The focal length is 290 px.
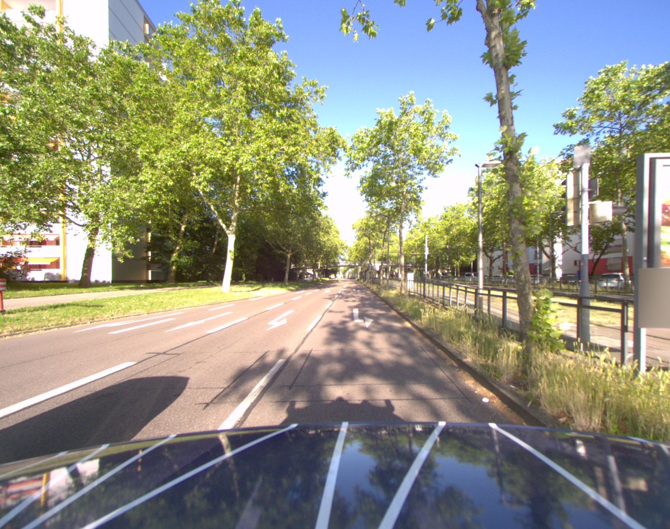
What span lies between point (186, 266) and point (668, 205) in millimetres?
39888

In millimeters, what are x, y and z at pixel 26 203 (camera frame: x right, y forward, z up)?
(-15898, 15510, 3113)

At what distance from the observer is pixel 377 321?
33.3 feet

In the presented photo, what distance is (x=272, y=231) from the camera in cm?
4693

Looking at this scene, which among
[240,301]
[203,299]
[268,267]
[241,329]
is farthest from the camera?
[268,267]

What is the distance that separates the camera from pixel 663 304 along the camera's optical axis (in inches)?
119

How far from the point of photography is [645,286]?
10.0 ft

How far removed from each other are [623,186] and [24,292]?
36469 mm

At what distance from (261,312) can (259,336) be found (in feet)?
19.1

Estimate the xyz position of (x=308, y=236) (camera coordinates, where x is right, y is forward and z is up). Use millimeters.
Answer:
(-3783, 41245, 3918)

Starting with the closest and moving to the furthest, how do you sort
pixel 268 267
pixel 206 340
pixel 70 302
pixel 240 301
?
pixel 206 340
pixel 70 302
pixel 240 301
pixel 268 267

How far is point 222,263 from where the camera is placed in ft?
136

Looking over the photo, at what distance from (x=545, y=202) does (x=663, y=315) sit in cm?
193

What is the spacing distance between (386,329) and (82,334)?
9.82m

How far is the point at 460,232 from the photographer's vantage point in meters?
45.9

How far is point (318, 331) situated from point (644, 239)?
727 centimetres

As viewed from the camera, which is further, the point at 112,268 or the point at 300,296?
the point at 112,268

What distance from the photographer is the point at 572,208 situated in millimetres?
5611

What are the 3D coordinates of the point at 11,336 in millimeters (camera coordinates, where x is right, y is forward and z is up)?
(-9517, 8666, -2126)

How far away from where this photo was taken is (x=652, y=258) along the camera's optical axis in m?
3.09

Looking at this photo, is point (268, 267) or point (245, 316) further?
point (268, 267)

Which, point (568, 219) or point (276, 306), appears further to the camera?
point (276, 306)

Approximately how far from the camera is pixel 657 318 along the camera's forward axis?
3.02 metres
